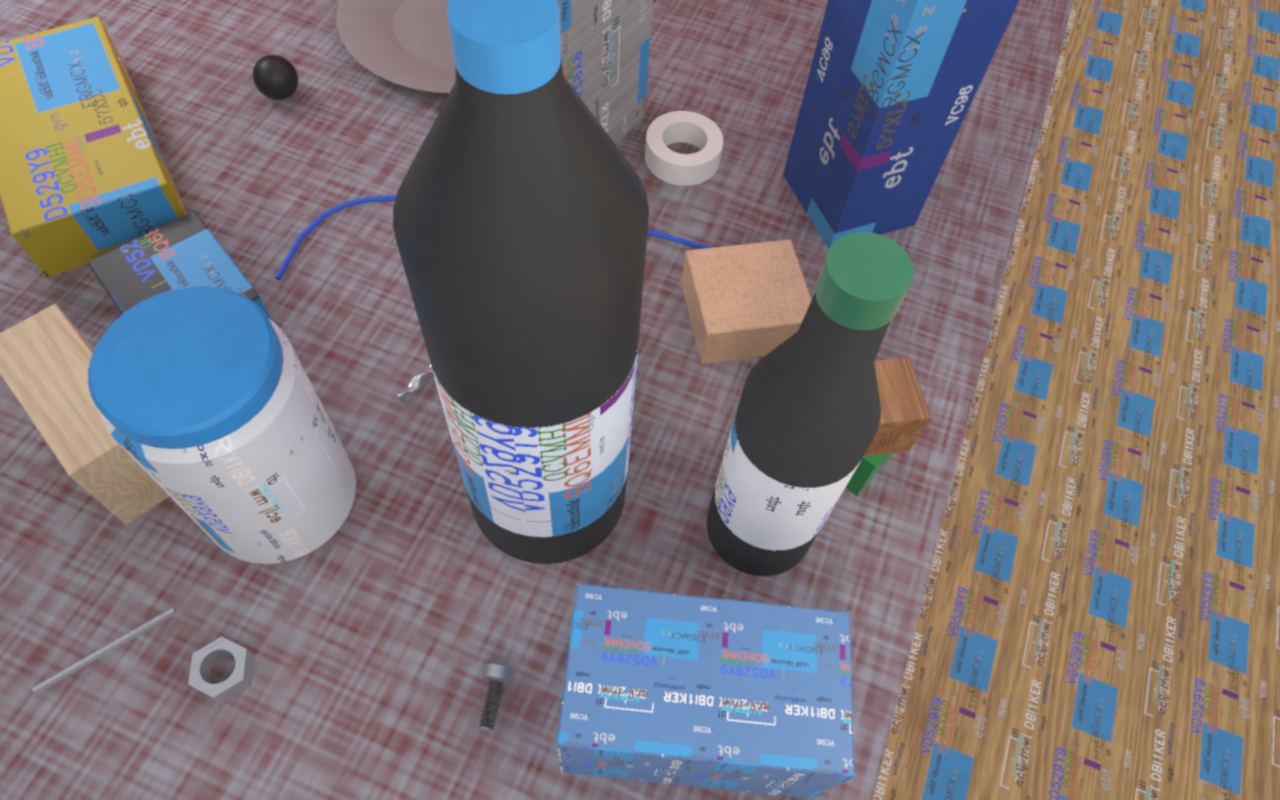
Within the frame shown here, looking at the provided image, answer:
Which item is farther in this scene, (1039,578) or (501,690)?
(1039,578)

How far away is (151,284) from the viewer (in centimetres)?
53.8

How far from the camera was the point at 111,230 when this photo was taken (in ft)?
1.848

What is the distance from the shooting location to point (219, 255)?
55.1 cm

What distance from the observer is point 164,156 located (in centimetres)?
62.4

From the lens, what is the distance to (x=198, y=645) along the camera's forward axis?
1.499 ft

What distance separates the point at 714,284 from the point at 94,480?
35.1 centimetres

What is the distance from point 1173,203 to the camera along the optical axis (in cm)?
175.1

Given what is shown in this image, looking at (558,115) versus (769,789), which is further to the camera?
(769,789)

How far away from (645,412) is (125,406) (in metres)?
0.276

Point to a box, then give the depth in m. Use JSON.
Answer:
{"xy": [743, 298], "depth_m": 0.543}

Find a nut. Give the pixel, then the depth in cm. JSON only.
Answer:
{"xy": [210, 658], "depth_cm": 44.6}

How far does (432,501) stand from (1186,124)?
6.427ft

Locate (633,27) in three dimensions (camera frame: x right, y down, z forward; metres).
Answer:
(-0.004, -0.241, 0.579)

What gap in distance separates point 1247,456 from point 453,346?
5.152ft

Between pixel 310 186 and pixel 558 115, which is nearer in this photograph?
pixel 558 115

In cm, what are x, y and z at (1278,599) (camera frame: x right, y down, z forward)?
(95.9, 30.0, 134.5)

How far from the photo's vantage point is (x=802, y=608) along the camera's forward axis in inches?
15.83

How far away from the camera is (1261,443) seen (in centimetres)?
148.3
